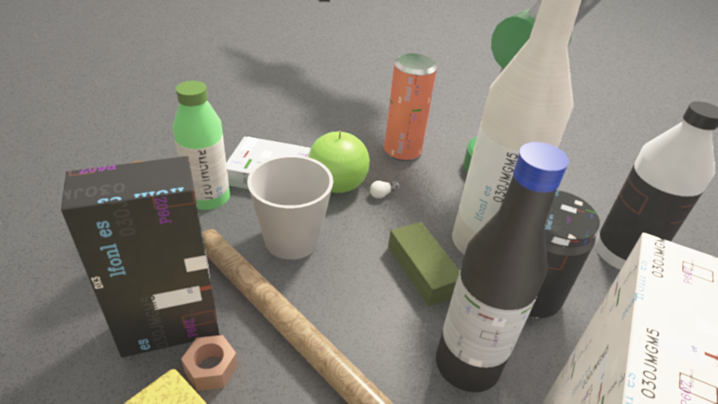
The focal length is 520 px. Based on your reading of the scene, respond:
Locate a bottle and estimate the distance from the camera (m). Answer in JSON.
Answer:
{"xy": [662, 185], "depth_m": 0.503}

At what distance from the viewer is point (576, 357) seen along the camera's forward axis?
370 mm

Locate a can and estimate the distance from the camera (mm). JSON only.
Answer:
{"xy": [409, 106], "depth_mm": 646}

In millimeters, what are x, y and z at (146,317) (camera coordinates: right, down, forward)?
(-176, 95, 430)

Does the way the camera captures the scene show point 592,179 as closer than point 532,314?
No

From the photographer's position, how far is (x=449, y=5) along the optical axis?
1173mm

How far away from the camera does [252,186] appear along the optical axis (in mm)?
518

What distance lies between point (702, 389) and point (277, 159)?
0.417 metres

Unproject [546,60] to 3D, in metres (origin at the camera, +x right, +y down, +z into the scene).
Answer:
(0.157, -0.118, 0.434)

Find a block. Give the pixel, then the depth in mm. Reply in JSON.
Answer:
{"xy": [424, 262], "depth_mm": 527}

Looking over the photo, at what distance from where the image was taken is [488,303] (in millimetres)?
377

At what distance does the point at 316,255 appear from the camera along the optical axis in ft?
1.843

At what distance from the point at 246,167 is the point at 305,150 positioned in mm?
80

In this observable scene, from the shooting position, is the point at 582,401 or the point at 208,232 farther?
the point at 208,232

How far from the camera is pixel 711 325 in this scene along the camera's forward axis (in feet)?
0.859

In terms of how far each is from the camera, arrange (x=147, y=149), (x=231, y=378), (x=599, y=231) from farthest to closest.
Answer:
(x=147, y=149), (x=599, y=231), (x=231, y=378)

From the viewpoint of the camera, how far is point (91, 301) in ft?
1.627

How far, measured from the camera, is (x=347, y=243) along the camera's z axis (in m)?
0.579

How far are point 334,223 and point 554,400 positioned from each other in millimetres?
302

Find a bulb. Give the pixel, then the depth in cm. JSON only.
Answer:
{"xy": [383, 188], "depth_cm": 62.8}

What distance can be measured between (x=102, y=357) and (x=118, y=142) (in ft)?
1.104
